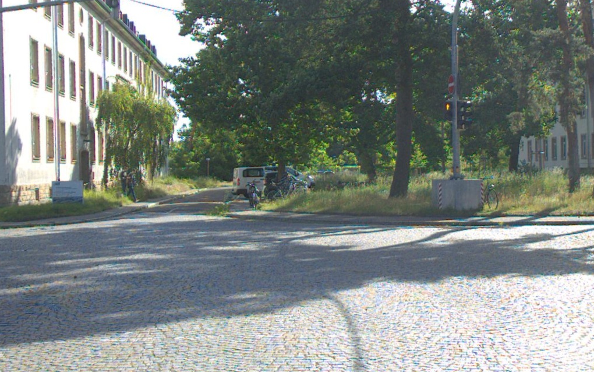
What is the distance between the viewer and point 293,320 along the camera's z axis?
9513mm

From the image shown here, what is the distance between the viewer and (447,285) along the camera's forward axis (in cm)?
1225

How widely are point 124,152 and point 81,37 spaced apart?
7515mm

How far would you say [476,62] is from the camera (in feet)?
105

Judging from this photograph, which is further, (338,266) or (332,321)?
(338,266)

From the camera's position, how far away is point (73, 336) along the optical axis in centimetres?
910

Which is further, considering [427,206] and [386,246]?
[427,206]

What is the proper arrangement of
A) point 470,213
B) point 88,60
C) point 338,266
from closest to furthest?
point 338,266 < point 470,213 < point 88,60

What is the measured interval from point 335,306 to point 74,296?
3560 mm

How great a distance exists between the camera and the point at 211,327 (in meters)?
9.13

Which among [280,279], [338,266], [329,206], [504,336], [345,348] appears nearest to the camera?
[345,348]

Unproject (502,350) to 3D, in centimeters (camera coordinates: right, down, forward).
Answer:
(176, 133, 799)

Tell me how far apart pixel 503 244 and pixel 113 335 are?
36.3 ft

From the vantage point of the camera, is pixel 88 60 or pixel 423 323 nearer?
pixel 423 323

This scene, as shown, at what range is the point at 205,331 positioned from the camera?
29.1 ft

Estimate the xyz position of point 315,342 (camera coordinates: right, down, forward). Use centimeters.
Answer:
(17, 131, 827)

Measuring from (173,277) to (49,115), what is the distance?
119 ft

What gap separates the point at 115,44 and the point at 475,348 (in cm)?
6483

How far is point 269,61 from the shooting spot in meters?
47.0

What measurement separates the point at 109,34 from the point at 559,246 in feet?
177

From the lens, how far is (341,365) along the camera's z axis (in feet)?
24.1

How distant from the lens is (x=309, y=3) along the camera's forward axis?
35737 millimetres

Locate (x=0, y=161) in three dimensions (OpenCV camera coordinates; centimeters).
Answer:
(-1258, -101, 4036)
